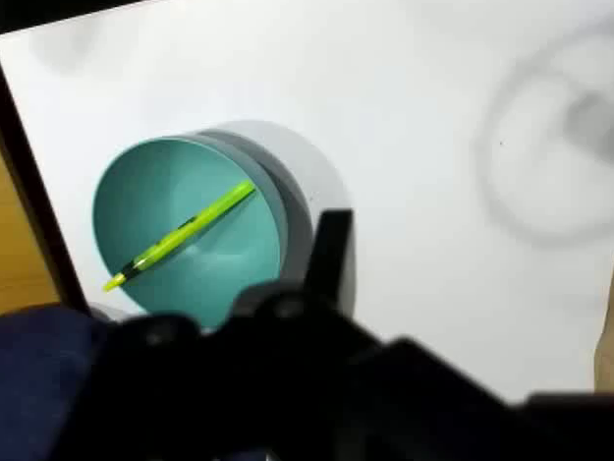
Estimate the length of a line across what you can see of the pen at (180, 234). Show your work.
Physical size ≈ 15.6 cm
Edges: (104, 289), (252, 183)
Size in pixels = √((252 - 104)² + (289 - 183)²) = 182 px
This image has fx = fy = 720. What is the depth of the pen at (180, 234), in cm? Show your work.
Depth = focal length · physical size / size in pixels = 720 · 15.6 / 182 = 61.7 cm
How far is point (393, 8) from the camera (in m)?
0.57
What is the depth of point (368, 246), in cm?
63.6
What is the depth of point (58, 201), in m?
0.68
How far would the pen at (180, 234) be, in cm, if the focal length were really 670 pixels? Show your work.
Depth = focal length · physical size / size in pixels = 670 · 15.6 / 182 = 57.4 cm
